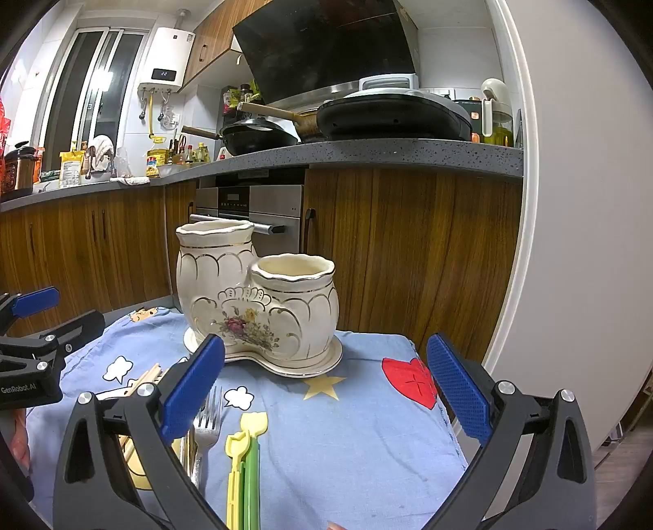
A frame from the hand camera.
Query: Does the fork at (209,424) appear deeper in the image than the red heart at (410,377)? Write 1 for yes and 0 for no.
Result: 0
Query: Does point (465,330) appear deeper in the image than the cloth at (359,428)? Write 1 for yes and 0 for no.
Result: 1
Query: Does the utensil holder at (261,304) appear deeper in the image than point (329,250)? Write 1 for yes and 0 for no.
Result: 0
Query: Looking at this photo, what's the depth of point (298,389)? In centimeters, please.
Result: Estimated at 23.2 centimeters.
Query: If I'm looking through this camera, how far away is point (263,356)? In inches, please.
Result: 9.6 inches.
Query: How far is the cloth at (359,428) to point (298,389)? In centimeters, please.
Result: That's roughly 7.6 centimeters.
